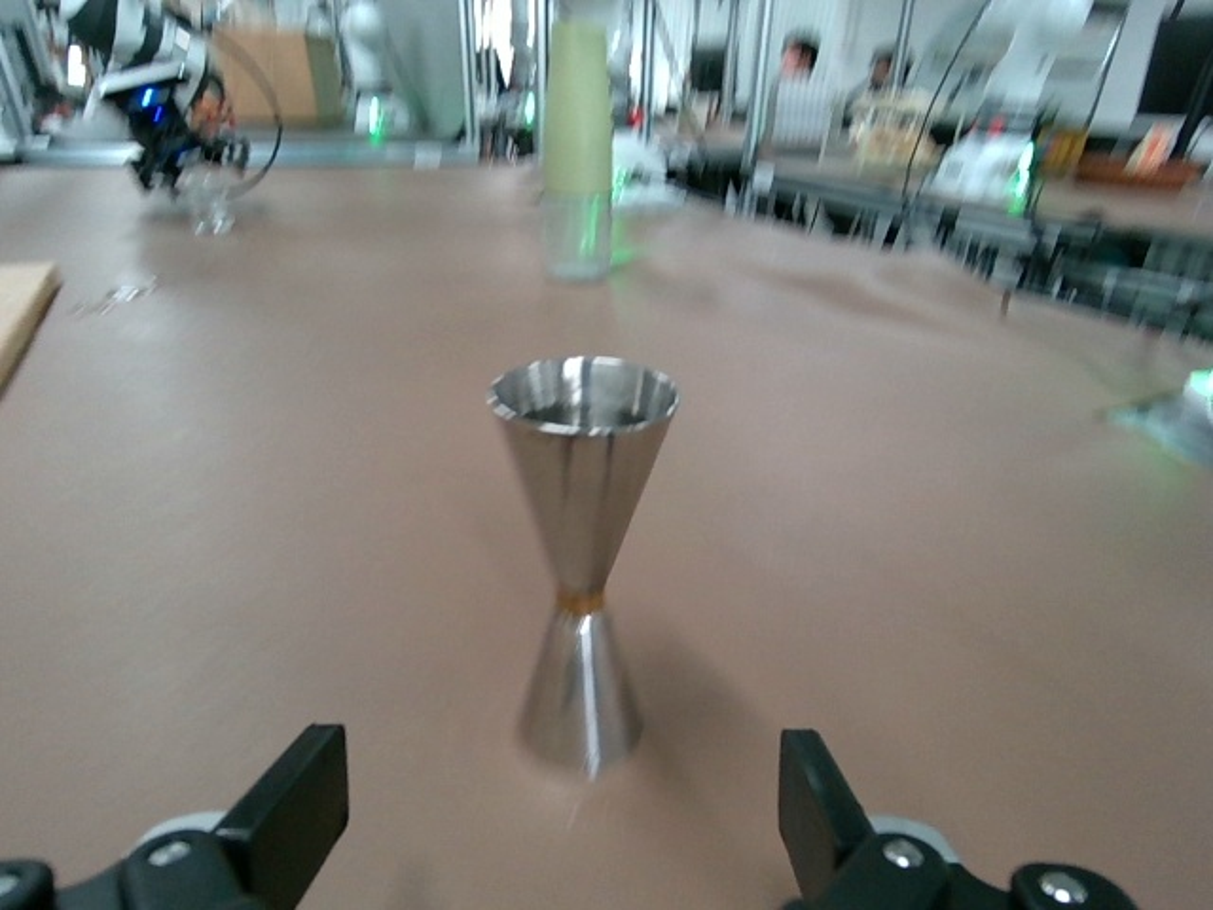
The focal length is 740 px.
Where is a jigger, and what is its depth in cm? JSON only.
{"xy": [588, 406], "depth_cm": 21.7}
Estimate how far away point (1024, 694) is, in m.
0.251
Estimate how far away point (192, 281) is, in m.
0.725
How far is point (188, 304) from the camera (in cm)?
64.9
